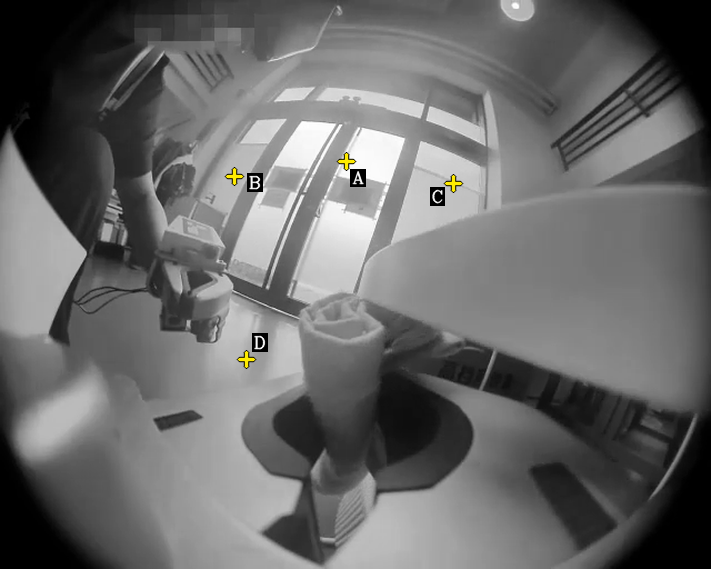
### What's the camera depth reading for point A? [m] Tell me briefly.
Roughly 1.62 meters.

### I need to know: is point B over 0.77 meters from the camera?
yes

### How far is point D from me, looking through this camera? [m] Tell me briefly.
Estimated at 0.62 meters.

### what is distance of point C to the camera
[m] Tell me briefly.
About 1.62 meters from the camera.

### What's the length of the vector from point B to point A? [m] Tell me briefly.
The distance is about 1.48 meters.

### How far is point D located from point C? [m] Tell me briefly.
Around 2.41 meters, point to point.

